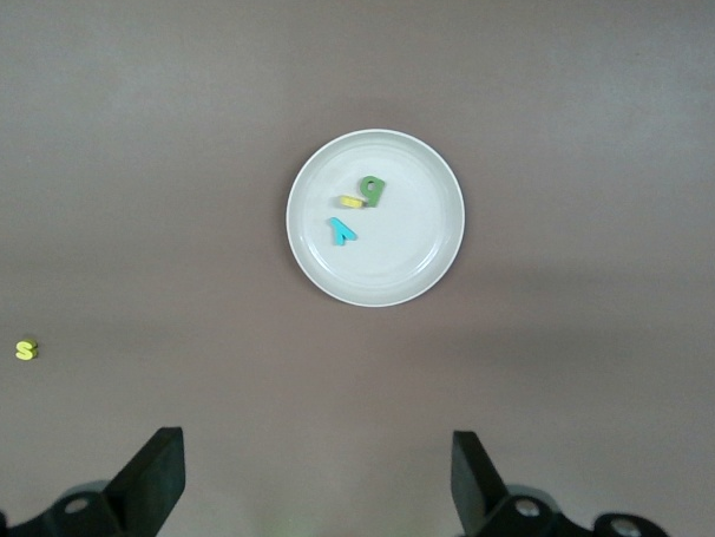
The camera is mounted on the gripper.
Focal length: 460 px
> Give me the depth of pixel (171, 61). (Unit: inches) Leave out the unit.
19.3
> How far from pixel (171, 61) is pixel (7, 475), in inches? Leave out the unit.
23.0
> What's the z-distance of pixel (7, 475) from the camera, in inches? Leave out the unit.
23.8
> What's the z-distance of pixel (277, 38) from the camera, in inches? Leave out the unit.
19.2
